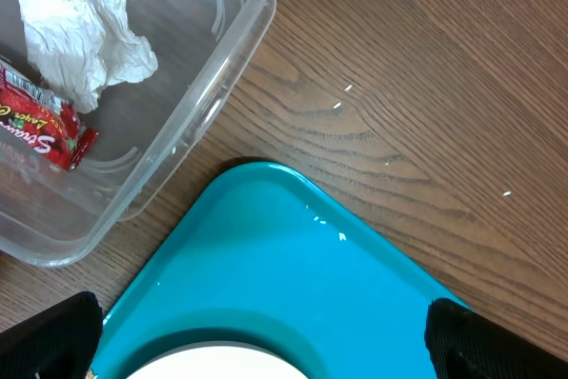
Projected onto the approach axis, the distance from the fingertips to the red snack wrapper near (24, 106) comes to 4.8 inches.
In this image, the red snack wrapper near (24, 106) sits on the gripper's left.
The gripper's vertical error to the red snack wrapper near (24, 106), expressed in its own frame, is 1.2 inches up.
